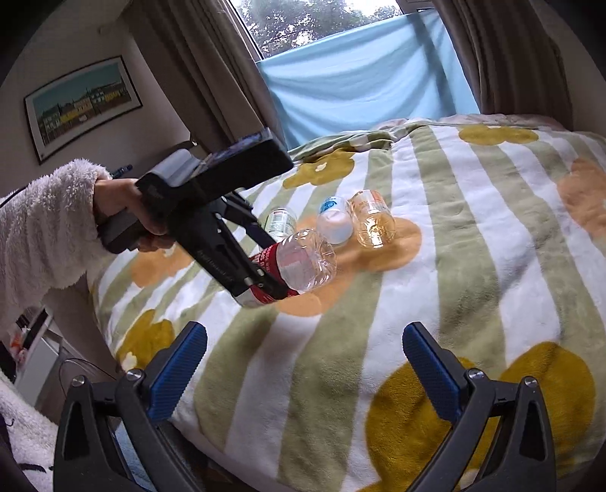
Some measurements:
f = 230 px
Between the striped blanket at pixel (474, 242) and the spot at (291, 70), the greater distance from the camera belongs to the spot at (291, 70).
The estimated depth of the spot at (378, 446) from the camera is 14.1 centimetres.
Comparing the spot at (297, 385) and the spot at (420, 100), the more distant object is the spot at (420, 100).
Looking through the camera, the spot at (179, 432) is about 22.0 centimetres away.
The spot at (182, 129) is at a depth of 121.8 centimetres.
